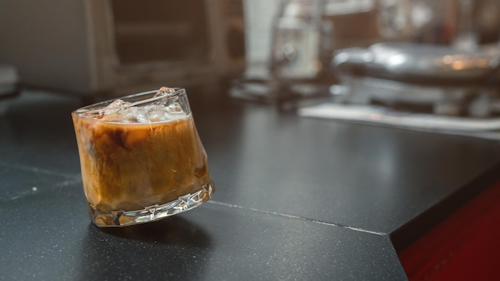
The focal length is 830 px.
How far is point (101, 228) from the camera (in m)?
0.573
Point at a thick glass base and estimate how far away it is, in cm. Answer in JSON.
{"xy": [152, 209], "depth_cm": 56.3}
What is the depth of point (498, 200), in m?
0.794
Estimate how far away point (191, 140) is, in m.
0.583
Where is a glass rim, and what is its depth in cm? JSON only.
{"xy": [140, 102], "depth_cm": 56.3}
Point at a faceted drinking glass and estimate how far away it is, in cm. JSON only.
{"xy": [140, 157], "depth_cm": 55.5}
